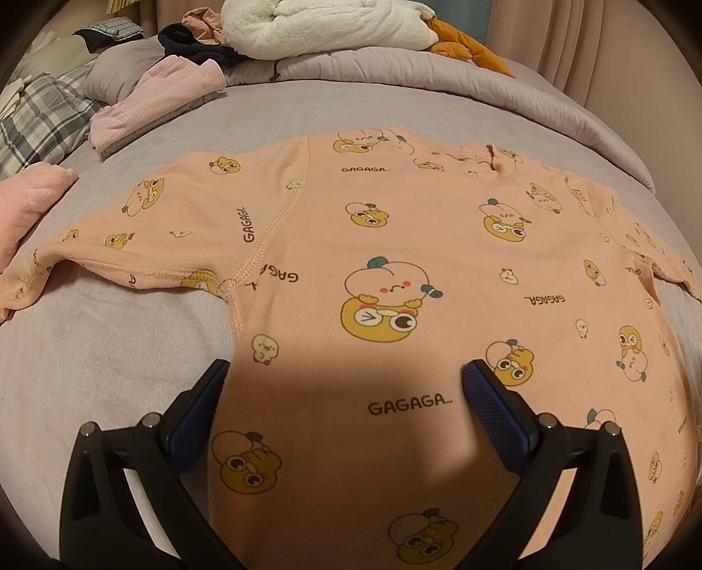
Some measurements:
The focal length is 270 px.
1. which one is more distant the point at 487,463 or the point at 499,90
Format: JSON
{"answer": "point at 499,90"}
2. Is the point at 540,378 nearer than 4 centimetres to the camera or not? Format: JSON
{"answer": false}
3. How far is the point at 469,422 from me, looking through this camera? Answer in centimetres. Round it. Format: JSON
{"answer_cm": 9}
